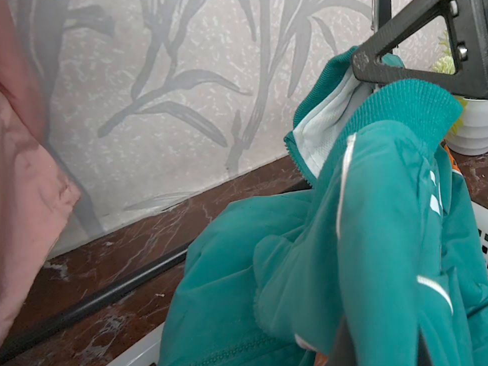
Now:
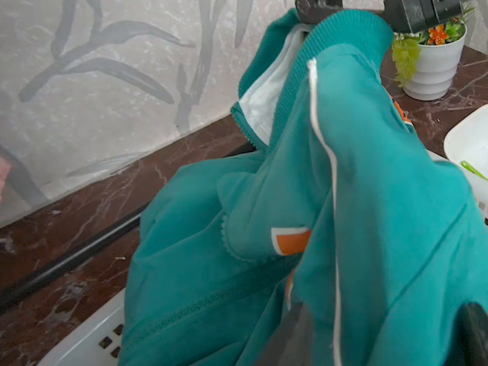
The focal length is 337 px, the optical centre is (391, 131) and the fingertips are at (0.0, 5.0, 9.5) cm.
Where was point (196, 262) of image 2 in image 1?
[236, 302]
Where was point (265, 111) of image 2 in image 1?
[317, 141]
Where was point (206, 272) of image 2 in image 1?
[245, 314]
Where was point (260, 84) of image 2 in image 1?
[314, 114]
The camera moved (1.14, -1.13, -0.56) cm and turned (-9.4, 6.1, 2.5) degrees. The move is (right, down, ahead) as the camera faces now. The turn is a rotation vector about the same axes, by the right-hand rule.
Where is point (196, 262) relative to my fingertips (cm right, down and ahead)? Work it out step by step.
In image 1: (236, 302)
Lens distortion: small, but non-square pixels can throw off triangulation
Estimated depth ≈ 22.8 cm
Right of the camera ≈ -13.2 cm
Down from the camera ≈ 8.3 cm
From the fingertips = (right, down, depth) - fingertips = (-13.2, 8.3, 22.8) - (0.0, 5.0, 9.5) = (-13.2, 3.3, 13.3) cm
Would the fingertips close on that exact spot? no
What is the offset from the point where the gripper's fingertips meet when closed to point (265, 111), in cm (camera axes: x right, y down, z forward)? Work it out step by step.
In image 1: (317, 141)
Lens distortion: small, but non-square pixels can throw off triangulation
Estimated depth ≈ 23.6 cm
Right of the camera = (x - centre x) * depth / focal length = (265 - 391) * 23.6 / 337 = -8.8 cm
Down from the camera = (y - centre y) * depth / focal length = (111 - 131) * 23.6 / 337 = -1.4 cm
From the fingertips = (right, down, depth) - fingertips = (-8.8, -1.4, 23.6) - (0.0, 5.0, 9.5) = (-8.8, -6.4, 14.1) cm
Would the fingertips close on that exact spot? no
